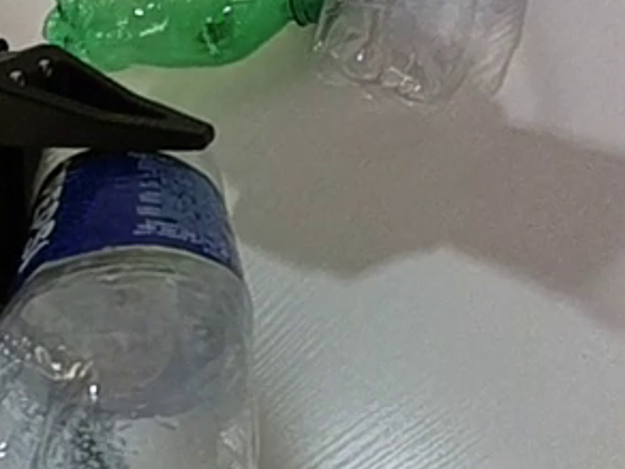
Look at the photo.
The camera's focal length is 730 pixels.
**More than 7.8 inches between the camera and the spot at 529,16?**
yes

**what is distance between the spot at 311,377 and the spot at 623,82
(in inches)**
approx 7.3 inches

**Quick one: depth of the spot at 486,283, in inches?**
Estimated at 11.6 inches.

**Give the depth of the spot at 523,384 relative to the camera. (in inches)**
11.0 inches, roughly.

